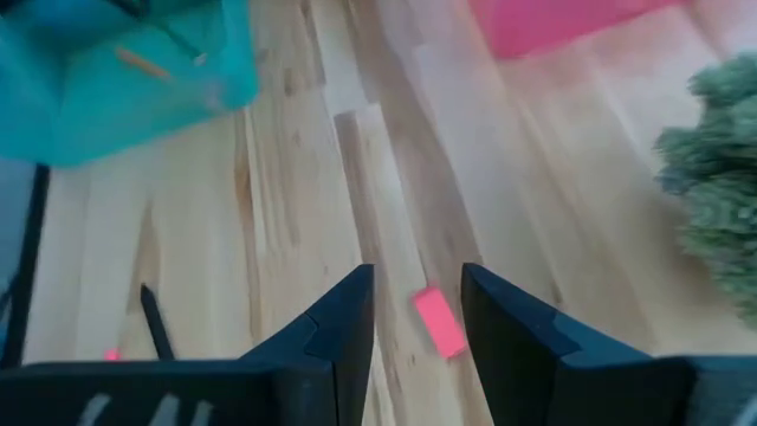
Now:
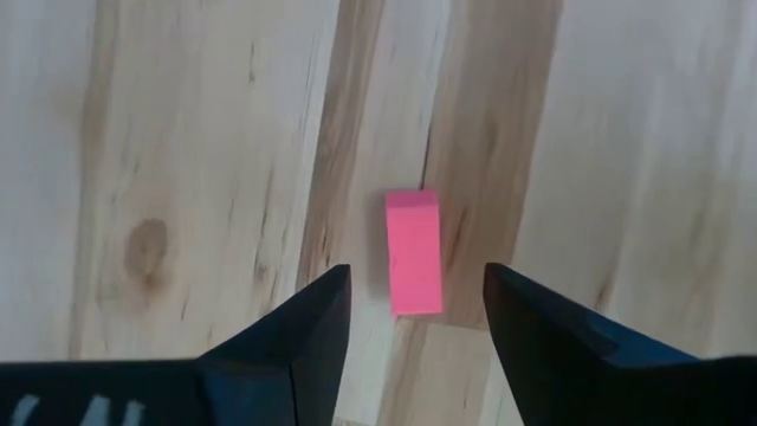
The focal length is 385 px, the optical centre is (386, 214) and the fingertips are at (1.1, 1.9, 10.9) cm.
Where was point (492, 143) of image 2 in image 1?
[452, 245]
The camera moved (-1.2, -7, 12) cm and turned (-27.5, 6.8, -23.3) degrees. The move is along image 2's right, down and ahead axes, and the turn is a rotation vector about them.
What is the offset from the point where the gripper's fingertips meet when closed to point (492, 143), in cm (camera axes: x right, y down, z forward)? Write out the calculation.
Match in image 1: (452, 245)
Lens distortion: small
Without the rotation = (452, 245) rotated by (27.5, -6.8, 23.3) degrees = (429, 74)
Disparity in y = 74 − 143 = -69 px
Pixels from centre = 74 − 214 = -140 px
Depth = (focal length × move down − pixels from centre × move ahead) / disparity = (385 × (-7) − (-140) × 12) / (-69) = (-2695 − (-1680)) / (-69) = -1015 / (-69) = 14.7 cm
Right of the camera = (x − centre x) × depth / focal length = (492 − 386) × 14.7 / 385 = 4.0 cm
Down from the camera = (y − centre y) × depth / focal length = (143 − 214) × 14.7 / 385 = -2.7 cm
Offset = (right, down, depth) − fingertips = (4.0, -2.7, 14.7) − (1.1, 1.9, 10.9) = (2.9, -4.6, 3.8) cm
Between the fingers? no
